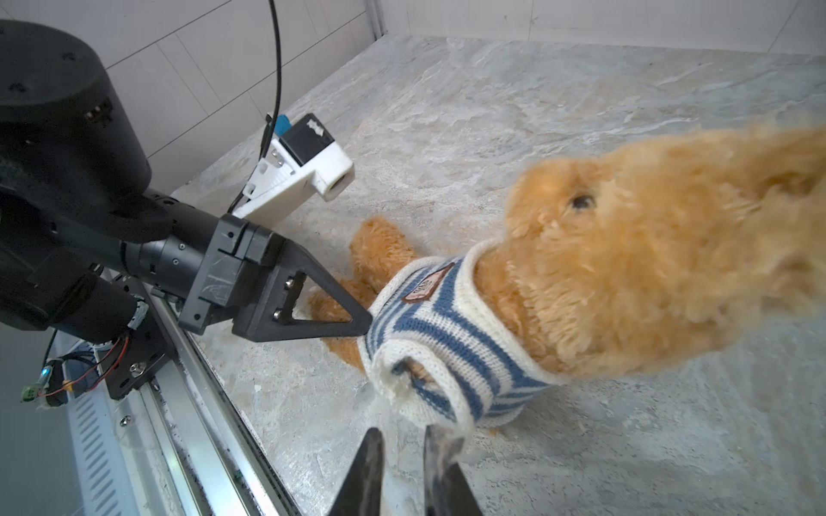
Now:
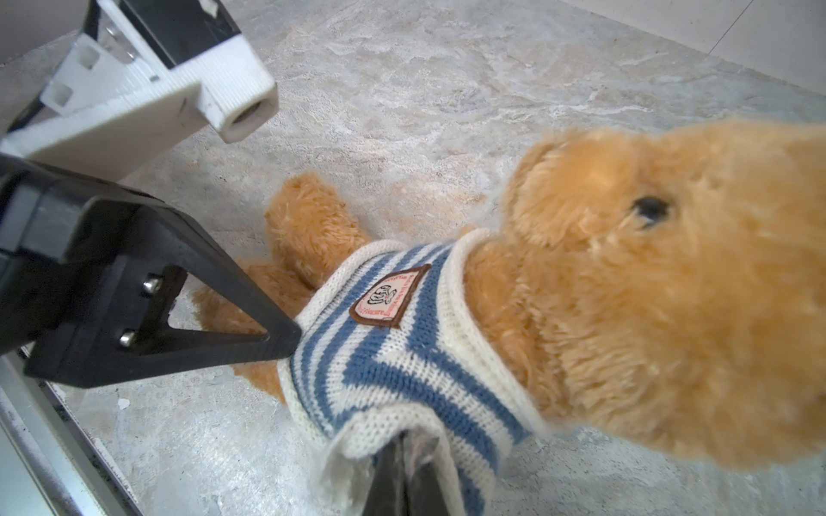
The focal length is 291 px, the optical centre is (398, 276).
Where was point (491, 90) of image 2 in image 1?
[525, 133]
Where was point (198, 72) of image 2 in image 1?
[314, 165]
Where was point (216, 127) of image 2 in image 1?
[321, 192]
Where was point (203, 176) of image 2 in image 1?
[305, 232]
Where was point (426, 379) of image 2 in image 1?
[443, 327]
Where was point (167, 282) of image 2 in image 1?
[296, 282]
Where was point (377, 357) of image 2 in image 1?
[413, 316]
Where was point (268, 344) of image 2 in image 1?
[351, 325]
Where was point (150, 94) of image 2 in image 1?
[291, 181]
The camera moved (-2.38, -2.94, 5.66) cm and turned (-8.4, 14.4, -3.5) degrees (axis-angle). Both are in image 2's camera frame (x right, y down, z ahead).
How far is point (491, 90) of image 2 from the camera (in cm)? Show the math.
Match in image 1: (525, 133)
Lens distortion: small, but non-square pixels can throw off triangulation
Estimated depth ≈ 34.6 cm
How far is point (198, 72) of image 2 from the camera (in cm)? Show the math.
Match in image 1: (314, 165)
Lens distortion: small, but non-square pixels can throw off triangulation
Estimated depth ≈ 11.1 cm
